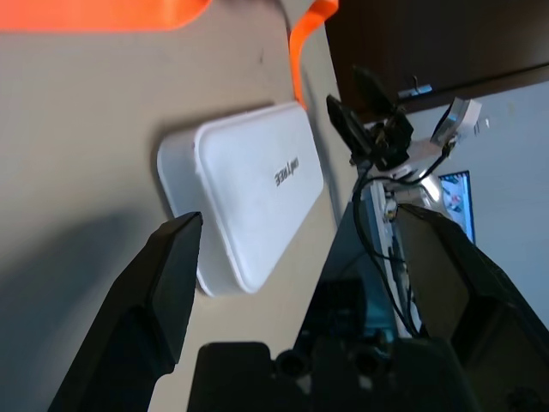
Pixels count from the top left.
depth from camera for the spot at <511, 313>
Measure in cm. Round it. Its depth is about 7 cm.
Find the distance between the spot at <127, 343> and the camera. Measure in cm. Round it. I'd say 7 cm.
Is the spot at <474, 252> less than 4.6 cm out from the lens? No
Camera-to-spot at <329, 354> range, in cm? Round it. Maybe 6 cm.
